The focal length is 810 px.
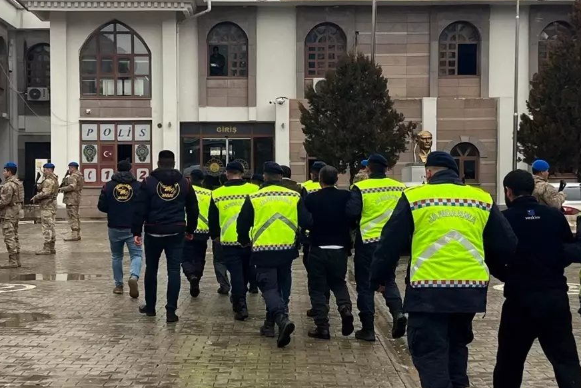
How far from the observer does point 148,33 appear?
29994 mm

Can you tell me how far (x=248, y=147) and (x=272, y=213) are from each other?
22.5m

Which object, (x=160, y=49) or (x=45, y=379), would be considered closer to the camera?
(x=45, y=379)

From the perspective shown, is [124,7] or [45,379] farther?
[124,7]

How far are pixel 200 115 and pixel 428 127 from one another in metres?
8.55

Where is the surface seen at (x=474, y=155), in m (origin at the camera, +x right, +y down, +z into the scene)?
(6.96, -1.47, 30.68)

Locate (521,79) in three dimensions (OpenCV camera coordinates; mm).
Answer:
(8754, -4335, 30737)

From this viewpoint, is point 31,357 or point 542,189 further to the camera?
point 542,189

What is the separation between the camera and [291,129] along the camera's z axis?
30.1 meters

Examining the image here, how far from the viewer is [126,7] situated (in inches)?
1146

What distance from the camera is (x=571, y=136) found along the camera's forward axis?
25002 mm

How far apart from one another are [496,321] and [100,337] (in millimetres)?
4635

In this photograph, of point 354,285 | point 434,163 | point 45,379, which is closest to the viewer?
point 434,163

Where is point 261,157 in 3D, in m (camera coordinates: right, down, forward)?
(-1.11, -1.39, 30.91)

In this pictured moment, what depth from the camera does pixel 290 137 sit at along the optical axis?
30122mm

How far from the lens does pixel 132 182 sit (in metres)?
11.6

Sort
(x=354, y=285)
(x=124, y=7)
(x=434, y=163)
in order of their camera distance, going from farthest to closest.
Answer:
(x=124, y=7) → (x=354, y=285) → (x=434, y=163)

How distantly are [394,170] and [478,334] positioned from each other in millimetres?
21304

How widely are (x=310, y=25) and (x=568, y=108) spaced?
1012cm

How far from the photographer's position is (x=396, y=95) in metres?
30.4

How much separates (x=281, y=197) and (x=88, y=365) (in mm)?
2645

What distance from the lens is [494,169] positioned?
30.6m

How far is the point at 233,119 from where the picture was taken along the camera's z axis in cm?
3060
